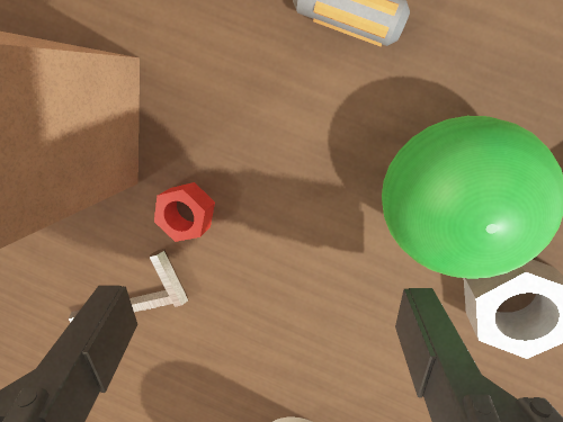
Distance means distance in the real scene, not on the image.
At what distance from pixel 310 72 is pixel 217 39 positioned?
0.144 ft

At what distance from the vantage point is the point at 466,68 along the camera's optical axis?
0.141 metres

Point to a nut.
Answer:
(175, 218)

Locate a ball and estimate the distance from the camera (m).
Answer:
[473, 197], 0.103 m

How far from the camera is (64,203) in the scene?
14.0cm

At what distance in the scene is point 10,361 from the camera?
26.7cm

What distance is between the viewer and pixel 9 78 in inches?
4.19

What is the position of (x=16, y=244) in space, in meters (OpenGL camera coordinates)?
(-0.169, -0.021, -0.224)

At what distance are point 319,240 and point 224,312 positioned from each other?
75 millimetres

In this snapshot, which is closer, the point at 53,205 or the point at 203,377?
the point at 53,205

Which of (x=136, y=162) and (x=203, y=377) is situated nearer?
(x=136, y=162)

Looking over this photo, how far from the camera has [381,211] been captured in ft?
0.553

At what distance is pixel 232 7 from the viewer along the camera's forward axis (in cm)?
15.1

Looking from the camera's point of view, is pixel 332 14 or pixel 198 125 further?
pixel 198 125

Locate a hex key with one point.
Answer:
(162,296)

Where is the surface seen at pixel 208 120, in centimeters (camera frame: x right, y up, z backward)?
(-3.5, 4.4, -17.0)

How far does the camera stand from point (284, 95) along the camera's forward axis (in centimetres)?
15.9

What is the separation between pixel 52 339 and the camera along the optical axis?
24.9cm

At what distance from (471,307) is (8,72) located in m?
0.200

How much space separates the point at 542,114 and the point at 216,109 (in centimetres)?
13.9
